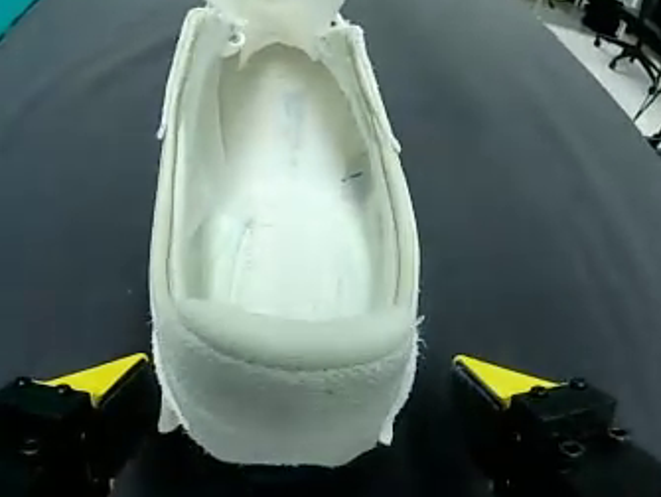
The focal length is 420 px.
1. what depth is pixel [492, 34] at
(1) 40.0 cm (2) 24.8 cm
1
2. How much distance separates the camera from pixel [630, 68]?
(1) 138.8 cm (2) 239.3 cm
2
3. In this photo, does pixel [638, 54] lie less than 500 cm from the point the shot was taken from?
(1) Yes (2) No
1
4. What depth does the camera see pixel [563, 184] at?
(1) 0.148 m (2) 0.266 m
2
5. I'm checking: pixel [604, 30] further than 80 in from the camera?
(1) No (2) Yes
2
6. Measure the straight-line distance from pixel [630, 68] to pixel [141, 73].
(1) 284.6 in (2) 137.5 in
2
